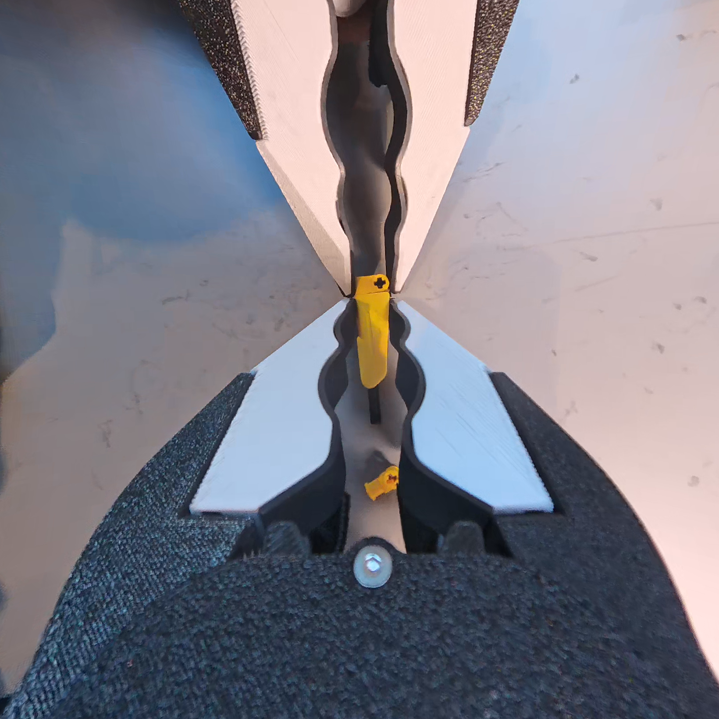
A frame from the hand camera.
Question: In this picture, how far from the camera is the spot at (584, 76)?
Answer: 15.0 centimeters.

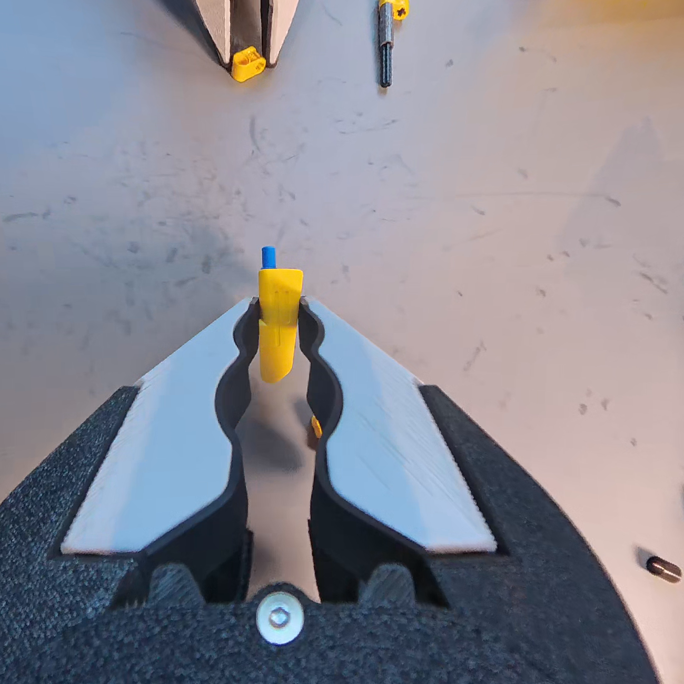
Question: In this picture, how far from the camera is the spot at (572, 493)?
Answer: 18.9 centimeters.

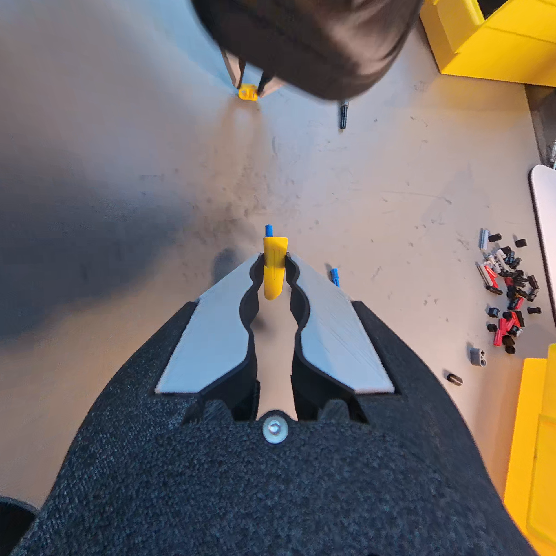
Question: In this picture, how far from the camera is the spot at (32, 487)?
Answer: 11.2 centimeters.

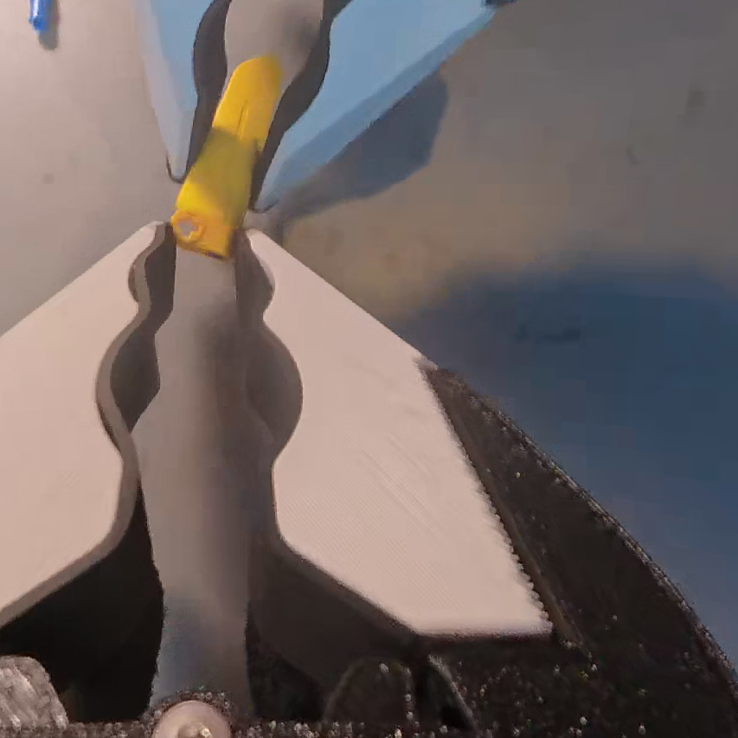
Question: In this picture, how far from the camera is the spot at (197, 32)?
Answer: 11.6 centimeters.

